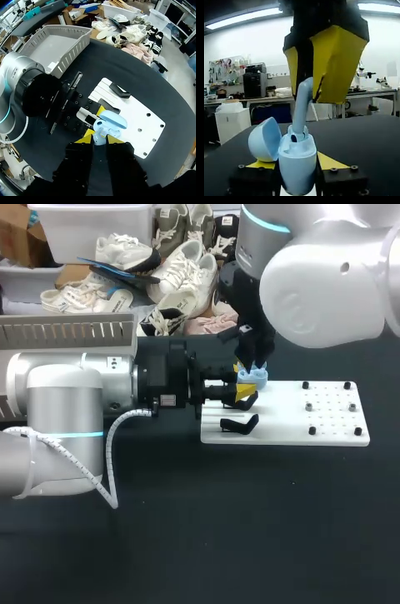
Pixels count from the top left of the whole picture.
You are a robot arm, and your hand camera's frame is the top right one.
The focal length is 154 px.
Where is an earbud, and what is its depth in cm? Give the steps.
Pixel: (302, 103)
Edge pixels: (297, 133), (307, 78)
Apparent size = √((307 - 297)² + (133 - 78)²) = 56 px
Real size ≈ 3.3 cm
Depth = focal length · real size / apparent size = 154 · 3.3 / 56 = 9.1 cm
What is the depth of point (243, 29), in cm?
321.8
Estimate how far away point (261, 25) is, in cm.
317.2
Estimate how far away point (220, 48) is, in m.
3.29
